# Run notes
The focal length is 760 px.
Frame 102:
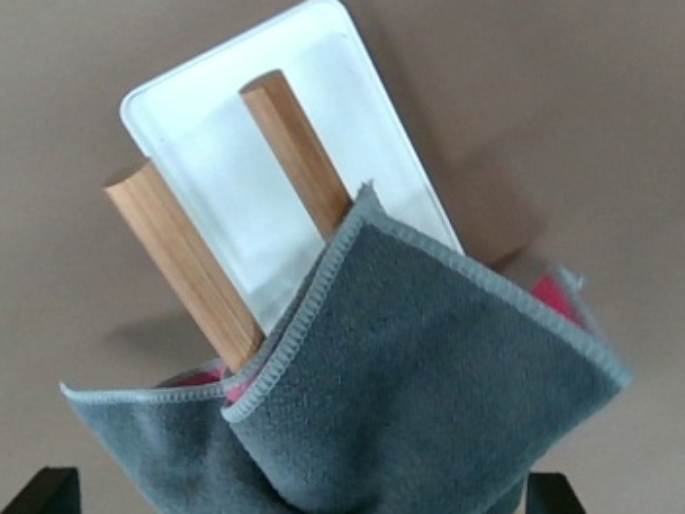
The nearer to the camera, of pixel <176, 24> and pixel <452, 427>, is pixel <452, 427>.
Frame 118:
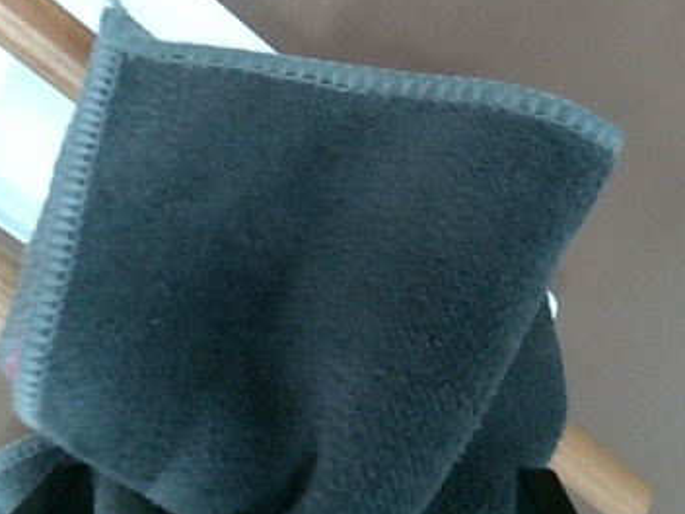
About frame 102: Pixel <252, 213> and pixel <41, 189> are 0.097 m apart.
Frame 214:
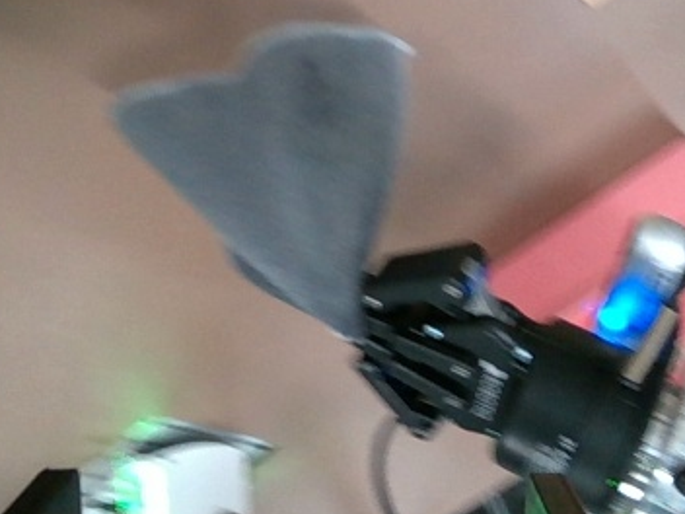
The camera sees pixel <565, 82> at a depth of 0.657 m.
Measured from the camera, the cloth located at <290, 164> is 0.394 m away.
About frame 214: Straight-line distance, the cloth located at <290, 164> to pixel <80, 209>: 0.270 m.
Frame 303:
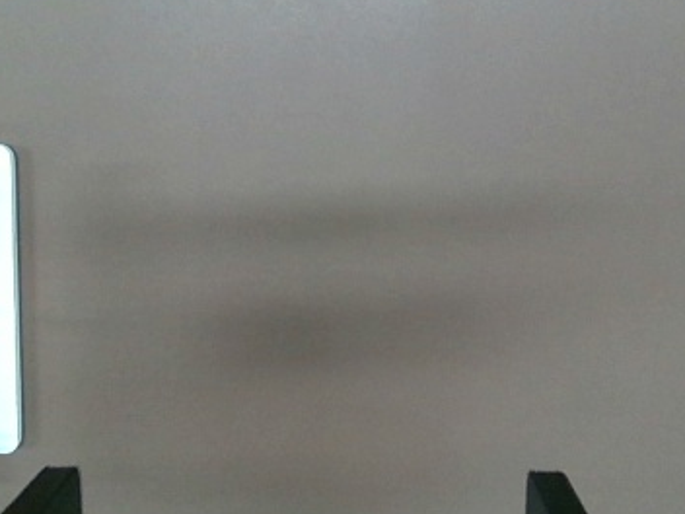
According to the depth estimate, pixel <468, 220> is 0.563 m from the camera.
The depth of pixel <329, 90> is 0.538 m.
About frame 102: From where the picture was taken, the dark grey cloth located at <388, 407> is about 0.254 m away.
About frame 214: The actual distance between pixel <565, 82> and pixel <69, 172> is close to 0.423 m.
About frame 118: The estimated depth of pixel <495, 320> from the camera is 0.152 m.
